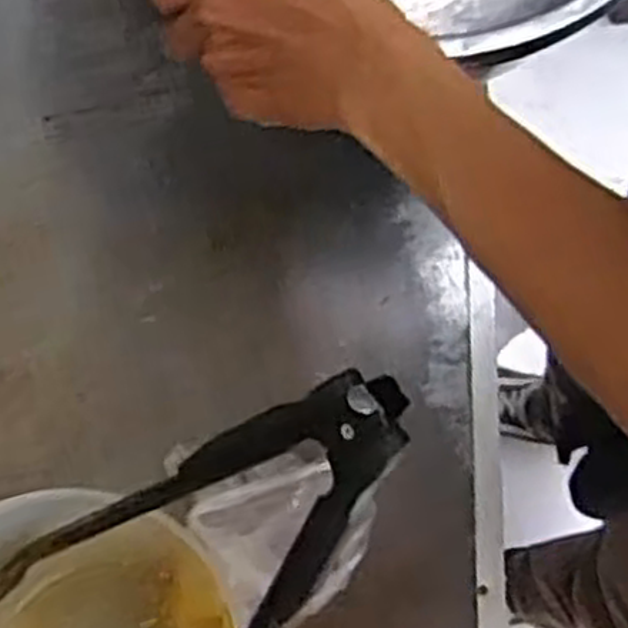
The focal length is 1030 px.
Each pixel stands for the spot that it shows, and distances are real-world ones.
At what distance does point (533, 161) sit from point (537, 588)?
3.247 ft

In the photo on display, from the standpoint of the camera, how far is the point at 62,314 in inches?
25.12

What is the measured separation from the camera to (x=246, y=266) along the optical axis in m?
0.65

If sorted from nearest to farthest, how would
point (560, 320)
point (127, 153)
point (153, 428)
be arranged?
point (560, 320), point (153, 428), point (127, 153)

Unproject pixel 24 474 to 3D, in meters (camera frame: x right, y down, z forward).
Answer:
(-0.168, 0.093, 0.594)

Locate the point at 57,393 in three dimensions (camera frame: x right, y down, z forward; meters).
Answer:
(-0.154, 0.048, 0.615)

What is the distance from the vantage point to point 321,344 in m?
0.63

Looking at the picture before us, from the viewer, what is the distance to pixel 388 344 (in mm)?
630

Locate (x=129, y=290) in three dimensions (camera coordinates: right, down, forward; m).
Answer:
(-0.116, -0.015, 0.646)

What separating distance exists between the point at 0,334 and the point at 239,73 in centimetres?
25.2

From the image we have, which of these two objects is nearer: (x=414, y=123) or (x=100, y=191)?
(x=414, y=123)

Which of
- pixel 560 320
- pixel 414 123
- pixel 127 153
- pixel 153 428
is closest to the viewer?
pixel 560 320

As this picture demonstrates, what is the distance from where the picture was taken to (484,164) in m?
0.42

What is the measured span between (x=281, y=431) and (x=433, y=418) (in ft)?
0.88

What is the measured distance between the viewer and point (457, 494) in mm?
602

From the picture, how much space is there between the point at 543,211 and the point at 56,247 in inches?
14.00

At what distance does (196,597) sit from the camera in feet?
1.88

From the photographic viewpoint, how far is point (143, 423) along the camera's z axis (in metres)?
0.61

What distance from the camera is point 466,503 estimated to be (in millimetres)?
600

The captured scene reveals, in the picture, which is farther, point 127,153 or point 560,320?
point 127,153

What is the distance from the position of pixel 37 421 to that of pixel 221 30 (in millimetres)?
266

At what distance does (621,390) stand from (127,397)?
13.17 inches
